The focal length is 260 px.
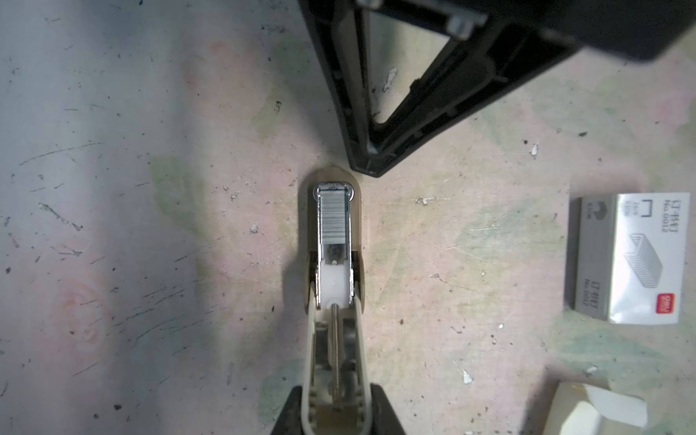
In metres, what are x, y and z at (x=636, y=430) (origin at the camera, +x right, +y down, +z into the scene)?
(0.151, 0.104, 0.135)

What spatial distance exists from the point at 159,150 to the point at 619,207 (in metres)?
0.22

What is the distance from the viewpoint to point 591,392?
0.12m

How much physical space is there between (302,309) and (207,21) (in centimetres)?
14.8

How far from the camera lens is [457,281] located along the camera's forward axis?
0.14 metres

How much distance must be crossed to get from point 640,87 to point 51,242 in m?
0.31

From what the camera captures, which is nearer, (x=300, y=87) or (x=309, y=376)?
(x=309, y=376)

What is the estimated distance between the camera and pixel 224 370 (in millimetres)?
140

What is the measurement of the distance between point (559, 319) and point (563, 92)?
105 millimetres

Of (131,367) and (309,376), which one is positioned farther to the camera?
(131,367)

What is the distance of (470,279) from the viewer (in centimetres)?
13.8

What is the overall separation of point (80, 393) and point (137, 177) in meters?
0.13

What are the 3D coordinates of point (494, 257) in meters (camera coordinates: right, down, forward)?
(0.075, 0.020, 0.138)

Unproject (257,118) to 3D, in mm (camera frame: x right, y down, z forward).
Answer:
(-48, -47, 141)

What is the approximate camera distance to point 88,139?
0.467 ft

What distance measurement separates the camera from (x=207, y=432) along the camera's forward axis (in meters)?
0.14

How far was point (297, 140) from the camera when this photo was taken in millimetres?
140

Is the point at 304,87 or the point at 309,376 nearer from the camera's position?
the point at 309,376

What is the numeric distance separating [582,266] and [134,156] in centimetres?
23.8

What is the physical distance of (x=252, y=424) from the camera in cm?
14.0

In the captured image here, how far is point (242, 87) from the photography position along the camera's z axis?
141 mm
